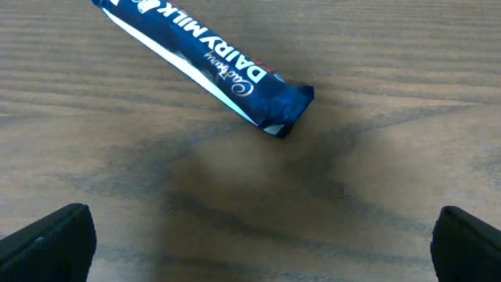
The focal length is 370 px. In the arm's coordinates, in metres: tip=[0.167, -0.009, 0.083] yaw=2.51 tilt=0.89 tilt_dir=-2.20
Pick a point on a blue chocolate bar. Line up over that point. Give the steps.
Blue chocolate bar: pixel (272, 101)
Going straight down, the gripper lands at: (257, 245)
Offset right in the picture: about 0.007 m
Offset up in the picture: about 0.068 m
Picture right, in the arm's axes = (cos(yaw), sin(yaw)) = (cos(2.51), sin(2.51)) = (-0.807, 0.590)
Picture up, in the arm's axes = (-sin(yaw), cos(yaw)) = (-0.590, -0.807)
Move = offset right * picture right + offset up * picture up = 0.007 * (-0.807, 0.590) + 0.068 * (-0.590, -0.807) = (-0.046, -0.051) m
New position = tip + move = (0.167, -0.009) + (-0.046, -0.051) = (0.121, -0.060) m
Length of the move = sqrt((-0.046)^2 + (-0.051)^2) = 0.069 m
Lined up to begin with (within 0.02 m)? 0.069 >= 0.02, so no
